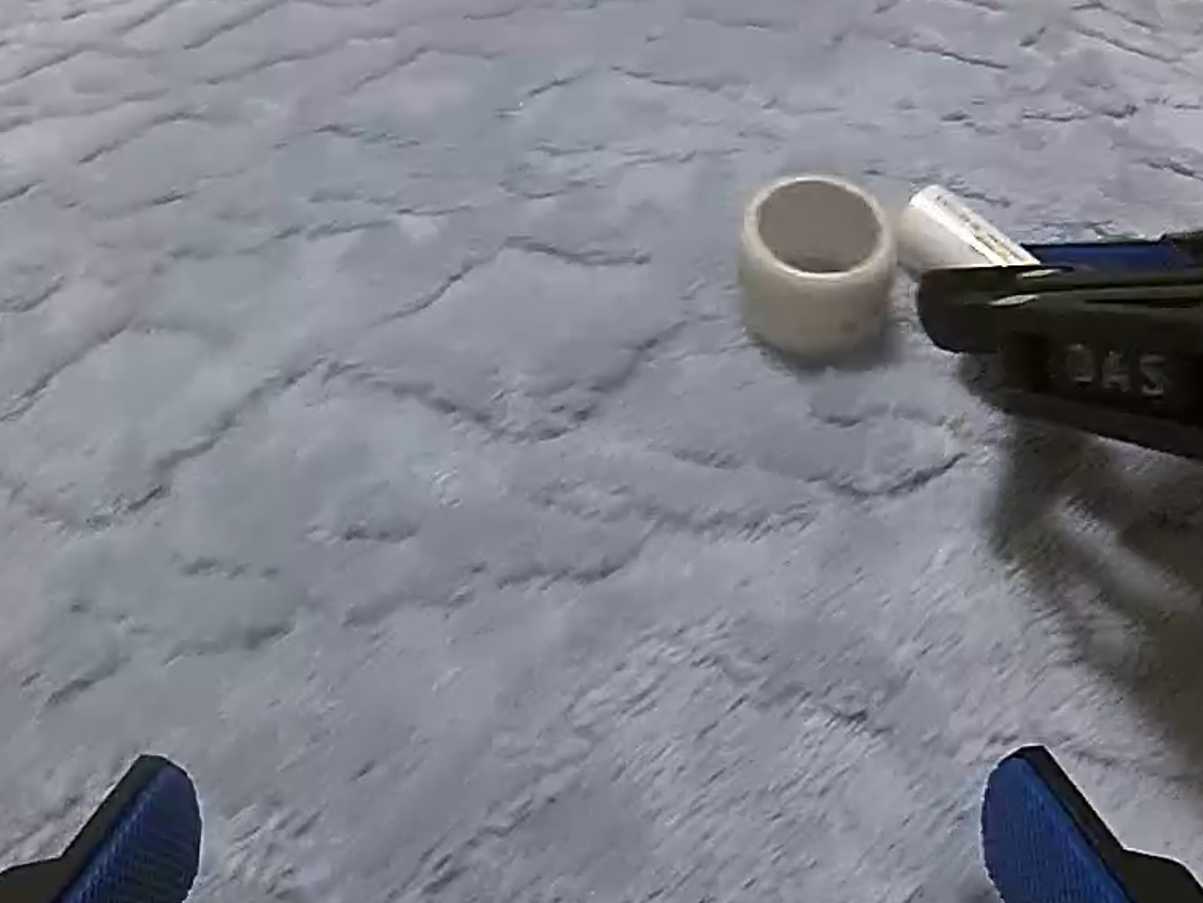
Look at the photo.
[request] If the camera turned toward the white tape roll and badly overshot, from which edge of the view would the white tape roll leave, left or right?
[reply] Left
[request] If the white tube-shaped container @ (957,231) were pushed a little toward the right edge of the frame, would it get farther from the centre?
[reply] Yes
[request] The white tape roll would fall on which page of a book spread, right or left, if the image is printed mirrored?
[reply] Left
